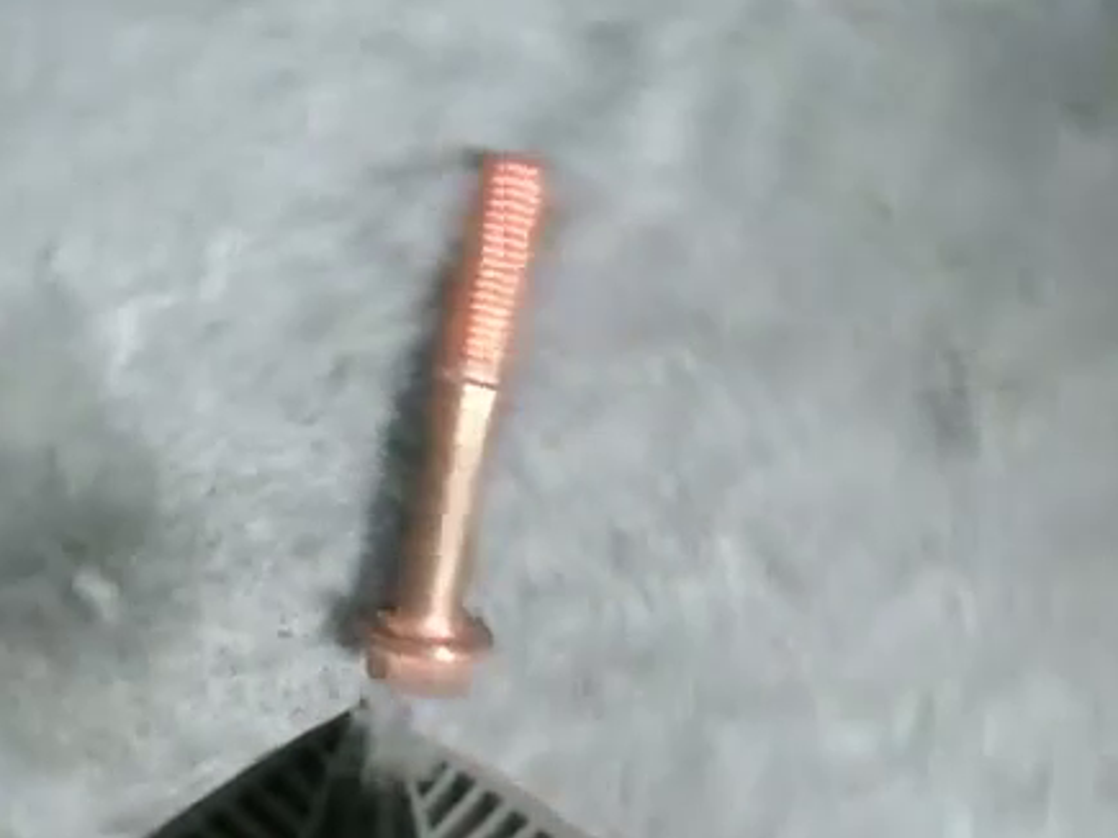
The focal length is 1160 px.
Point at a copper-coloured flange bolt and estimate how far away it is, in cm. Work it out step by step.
Pixel: (427, 643)
Endpoints: (416, 693), (541, 171)
Span in pixels = √((541 - 416)² + (693 - 171)²) = 537 px
Real span ≈ 7.3 cm
Depth = focal length × real span / span in pixels = 1160 × 7.3 / 537 = 15.8 cm
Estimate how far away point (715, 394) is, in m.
0.158
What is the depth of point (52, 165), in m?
0.156
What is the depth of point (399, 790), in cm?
12.0
